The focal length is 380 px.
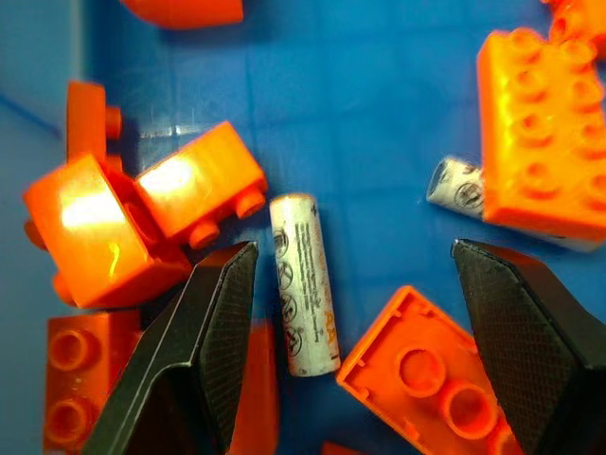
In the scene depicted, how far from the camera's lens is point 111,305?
0.094m

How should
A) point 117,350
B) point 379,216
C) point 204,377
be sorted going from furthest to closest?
point 379,216 → point 117,350 → point 204,377

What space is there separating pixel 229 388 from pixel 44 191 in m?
0.066

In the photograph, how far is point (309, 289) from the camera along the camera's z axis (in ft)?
0.338

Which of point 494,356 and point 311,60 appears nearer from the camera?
point 494,356

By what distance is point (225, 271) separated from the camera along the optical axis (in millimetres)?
77

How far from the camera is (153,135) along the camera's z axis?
0.401 feet

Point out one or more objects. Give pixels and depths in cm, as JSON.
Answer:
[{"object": "battery", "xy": [305, 284], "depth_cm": 10.3}]

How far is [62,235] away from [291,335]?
0.206ft

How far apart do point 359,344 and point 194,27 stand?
11.8 centimetres

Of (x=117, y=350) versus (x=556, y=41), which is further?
(x=556, y=41)

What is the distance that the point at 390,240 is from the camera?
0.116 meters

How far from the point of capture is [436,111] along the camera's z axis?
0.407 feet

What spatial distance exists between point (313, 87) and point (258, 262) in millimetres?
62

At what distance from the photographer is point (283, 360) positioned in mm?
110

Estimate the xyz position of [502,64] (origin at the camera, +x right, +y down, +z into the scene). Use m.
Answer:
(0.059, -0.047, 0.108)

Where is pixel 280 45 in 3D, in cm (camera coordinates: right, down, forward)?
(-0.6, -6.4, 13.0)

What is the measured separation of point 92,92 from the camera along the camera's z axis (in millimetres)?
107
